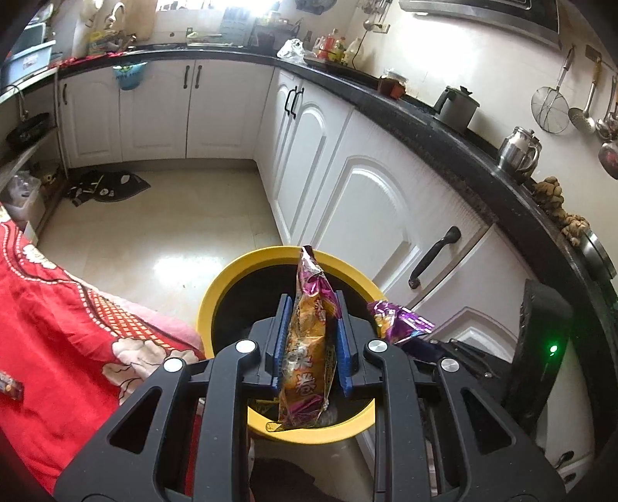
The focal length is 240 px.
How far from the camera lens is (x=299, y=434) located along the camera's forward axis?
0.591ft

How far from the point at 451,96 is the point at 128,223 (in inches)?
56.15

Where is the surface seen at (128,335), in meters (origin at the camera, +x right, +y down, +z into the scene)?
(-0.153, 0.076, 0.149)

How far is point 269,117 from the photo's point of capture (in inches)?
42.01

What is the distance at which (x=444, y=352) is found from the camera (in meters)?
0.164

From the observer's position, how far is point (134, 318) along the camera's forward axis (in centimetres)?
16.8

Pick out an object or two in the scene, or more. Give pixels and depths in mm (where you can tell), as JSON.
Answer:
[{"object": "yellow-rimmed bin", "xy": [216, 297], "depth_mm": 263}, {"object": "red patterned cloth", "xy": [66, 321]}]

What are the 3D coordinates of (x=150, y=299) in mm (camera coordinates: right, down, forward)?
(-577, 193, 714)

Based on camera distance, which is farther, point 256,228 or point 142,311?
point 256,228

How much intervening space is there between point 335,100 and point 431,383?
2.103 feet

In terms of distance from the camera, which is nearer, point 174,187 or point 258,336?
point 258,336

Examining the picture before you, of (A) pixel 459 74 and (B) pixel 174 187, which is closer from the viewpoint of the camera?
(A) pixel 459 74

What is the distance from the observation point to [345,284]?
14.60 inches

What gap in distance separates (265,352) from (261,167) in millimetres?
1277

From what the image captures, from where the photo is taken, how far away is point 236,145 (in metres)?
1.259

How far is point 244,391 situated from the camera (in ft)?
0.210

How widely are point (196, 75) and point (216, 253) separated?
0.899m

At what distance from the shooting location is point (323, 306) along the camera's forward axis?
0.339 ft
